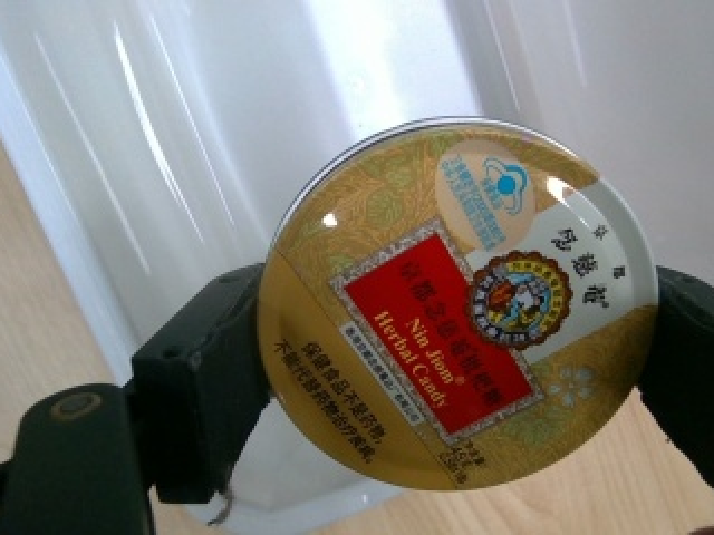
### Tell me the width of the round golden candy tin in the real world.
67 mm

### How much distance lies between the round golden candy tin seen at (454, 315) and the red label seen at (409, 295), point to point?
8 mm

### Along the viewing direction, how far away is the round golden candy tin?
81 mm

